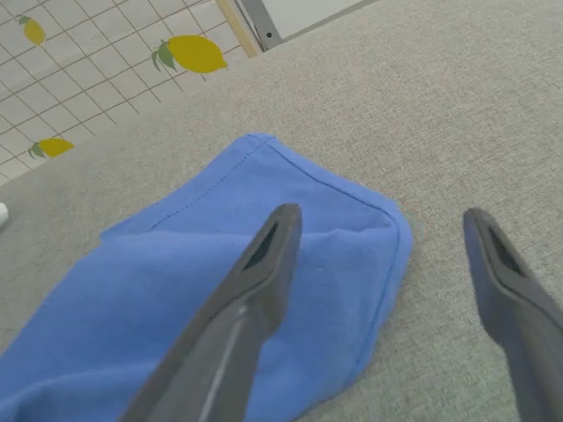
The point at x=79, y=412 or the point at x=200, y=147: which one is farther away from the camera?
The point at x=200, y=147
How far do you reckon the point at x=321, y=50 is from the point at x=200, y=147 in cm?
About 11.9 centimeters
What's the camera depth reading for the point at x=393, y=107 in cm?
About 22.4 centimeters
Length of the straight line joining the point at x=236, y=165 and the point at x=472, y=121 in cm?
About 12.7 centimeters
From this vantage point, how far off is the point at x=321, y=50 in cm?
About 30.6 centimeters
